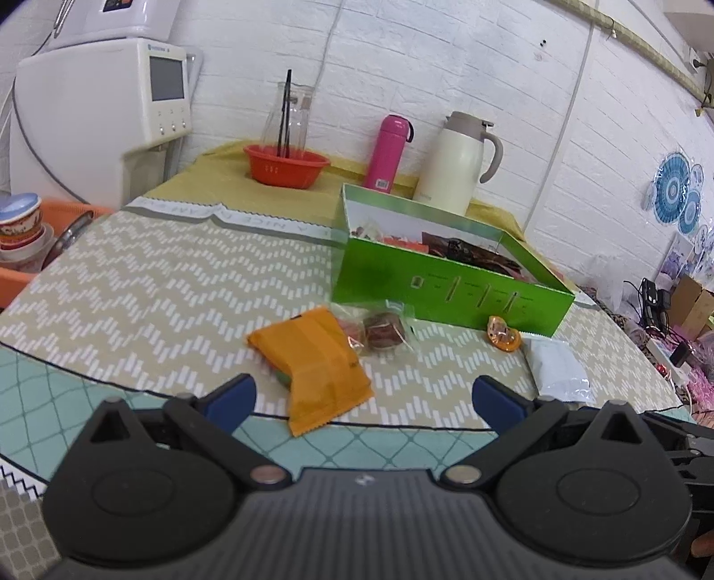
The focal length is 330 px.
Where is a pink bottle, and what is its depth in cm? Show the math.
Pixel: (387, 152)
Endpoints: (373, 149), (401, 157)
Size in the image = √((401 − 373)² + (157 − 149)²) = 29 px
Real size ≈ 6.4 cm
Depth = focal length × real size / size in the image = 330 × 6.4 / 29 = 72.8 cm
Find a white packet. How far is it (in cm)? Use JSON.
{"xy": [558, 370], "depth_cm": 28.0}
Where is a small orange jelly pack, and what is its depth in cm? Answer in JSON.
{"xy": [504, 335], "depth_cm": 33.0}
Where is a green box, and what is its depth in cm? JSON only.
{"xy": [446, 286], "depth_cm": 31.6}
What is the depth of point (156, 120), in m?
0.465
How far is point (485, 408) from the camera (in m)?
0.121
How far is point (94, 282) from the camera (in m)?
0.228
